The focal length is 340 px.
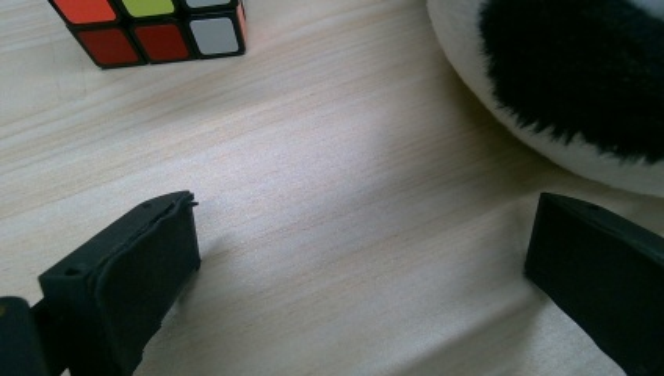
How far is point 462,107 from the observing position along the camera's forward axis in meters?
0.12

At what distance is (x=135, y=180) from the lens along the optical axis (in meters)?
0.11

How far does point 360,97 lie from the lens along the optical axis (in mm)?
123

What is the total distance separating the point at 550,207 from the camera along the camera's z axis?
0.08 meters

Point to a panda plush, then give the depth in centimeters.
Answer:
[564, 71], 5.3 centimeters

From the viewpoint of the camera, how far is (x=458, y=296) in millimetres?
92

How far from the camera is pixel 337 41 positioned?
0.444 ft

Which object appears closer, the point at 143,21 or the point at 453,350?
the point at 453,350

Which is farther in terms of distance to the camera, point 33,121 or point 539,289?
point 33,121

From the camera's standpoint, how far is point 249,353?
0.284 ft

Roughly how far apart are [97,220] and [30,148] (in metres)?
0.04

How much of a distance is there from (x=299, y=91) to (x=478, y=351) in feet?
0.32

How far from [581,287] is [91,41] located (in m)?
0.16

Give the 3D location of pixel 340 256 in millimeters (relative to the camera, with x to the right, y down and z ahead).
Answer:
(2, 19, 98)

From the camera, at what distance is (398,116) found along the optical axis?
0.390ft

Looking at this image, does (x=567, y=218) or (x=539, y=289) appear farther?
(x=539, y=289)

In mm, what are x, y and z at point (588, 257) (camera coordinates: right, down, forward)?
(51, 14, 68)
